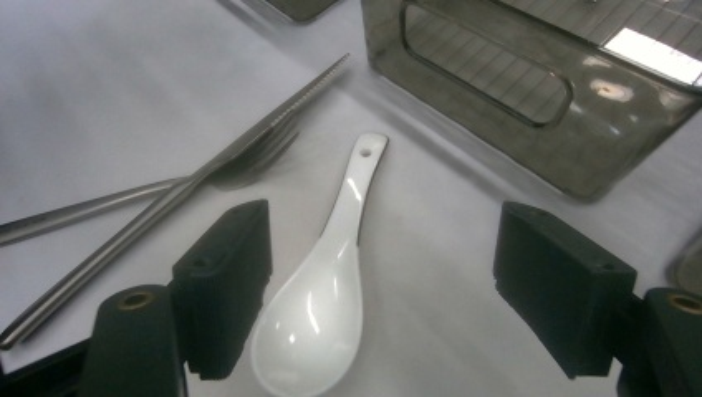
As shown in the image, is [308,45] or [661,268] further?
[308,45]

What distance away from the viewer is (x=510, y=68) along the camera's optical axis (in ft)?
0.690

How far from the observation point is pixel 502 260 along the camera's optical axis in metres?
0.097

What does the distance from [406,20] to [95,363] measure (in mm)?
174

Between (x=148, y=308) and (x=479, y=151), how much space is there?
0.170 meters

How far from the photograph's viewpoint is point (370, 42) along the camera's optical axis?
0.675ft

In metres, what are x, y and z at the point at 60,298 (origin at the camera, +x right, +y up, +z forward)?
(-0.144, -0.050, 0.177)

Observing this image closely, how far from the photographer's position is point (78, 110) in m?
0.244

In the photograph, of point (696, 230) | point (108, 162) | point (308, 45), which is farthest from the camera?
point (308, 45)

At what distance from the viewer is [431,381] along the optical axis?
146 millimetres

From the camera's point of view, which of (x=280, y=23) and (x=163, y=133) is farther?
(x=280, y=23)

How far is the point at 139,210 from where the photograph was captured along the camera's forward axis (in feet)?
0.660

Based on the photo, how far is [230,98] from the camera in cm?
23.1

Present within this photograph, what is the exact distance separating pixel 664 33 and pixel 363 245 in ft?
0.703

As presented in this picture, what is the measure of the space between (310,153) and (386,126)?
4.6 cm

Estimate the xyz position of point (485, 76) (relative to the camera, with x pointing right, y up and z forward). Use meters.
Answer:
(0.079, 0.071, 0.210)

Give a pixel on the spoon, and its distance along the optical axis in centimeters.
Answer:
(325, 290), 15.9 centimeters

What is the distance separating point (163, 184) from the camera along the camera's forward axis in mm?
205
